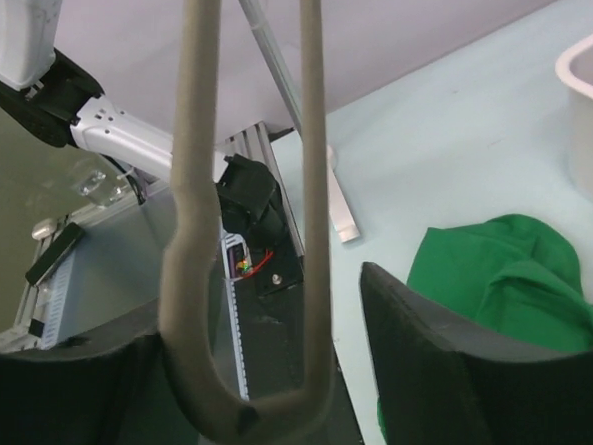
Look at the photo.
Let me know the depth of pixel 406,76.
28.9 in
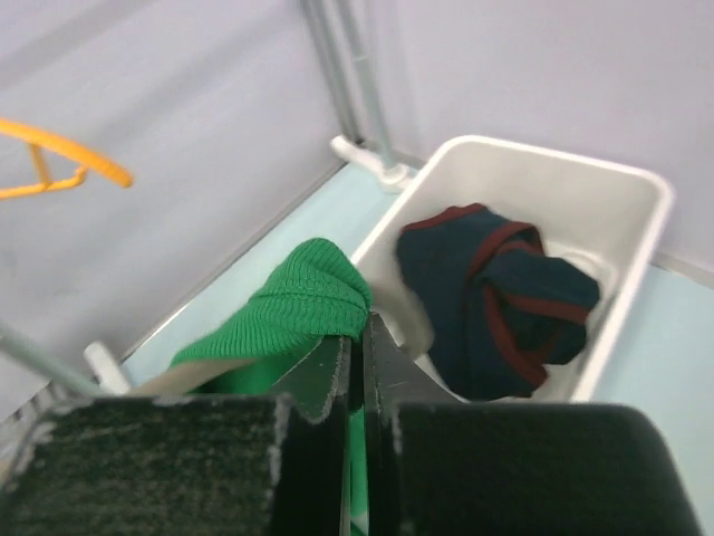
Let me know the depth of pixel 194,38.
25.7 in
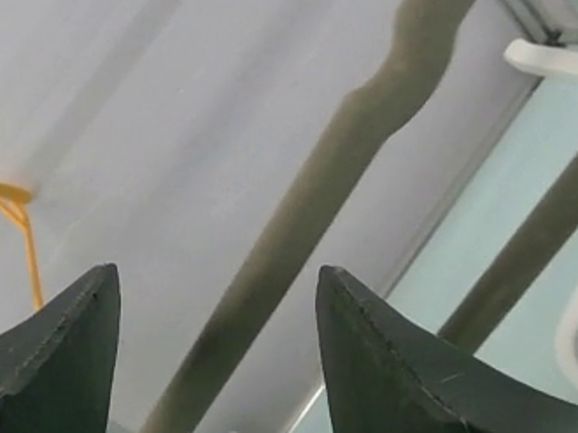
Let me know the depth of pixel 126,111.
27.3 in
